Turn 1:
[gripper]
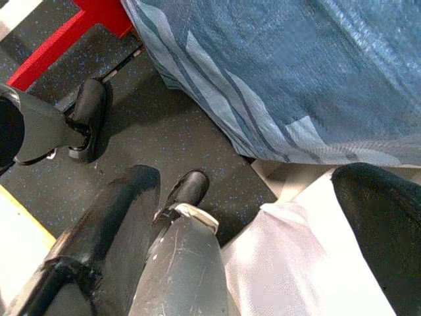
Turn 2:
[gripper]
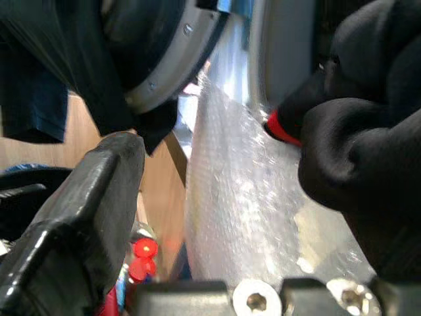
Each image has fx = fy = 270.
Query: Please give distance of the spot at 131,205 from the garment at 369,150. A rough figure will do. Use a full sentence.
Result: distance from the spot at 131,205 to the garment at 369,150 is roughly 3 inches
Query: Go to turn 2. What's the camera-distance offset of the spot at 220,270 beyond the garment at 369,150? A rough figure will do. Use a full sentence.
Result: The depth gap between the garment at 369,150 and the farther spot at 220,270 is 7 inches.
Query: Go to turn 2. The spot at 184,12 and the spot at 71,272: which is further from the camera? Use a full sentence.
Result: Between the spot at 184,12 and the spot at 71,272, the object deeper in the scene is the spot at 184,12.
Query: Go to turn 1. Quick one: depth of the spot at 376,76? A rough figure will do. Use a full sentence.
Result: The depth of the spot at 376,76 is 6 inches.
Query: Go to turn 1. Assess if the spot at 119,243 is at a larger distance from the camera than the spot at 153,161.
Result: No.
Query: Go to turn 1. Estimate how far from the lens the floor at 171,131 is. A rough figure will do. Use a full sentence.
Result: The depth at the floor at 171,131 is 25 inches.
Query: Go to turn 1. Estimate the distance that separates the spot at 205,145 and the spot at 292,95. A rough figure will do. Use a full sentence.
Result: The direct distance between the spot at 205,145 and the spot at 292,95 works out to 17 inches.
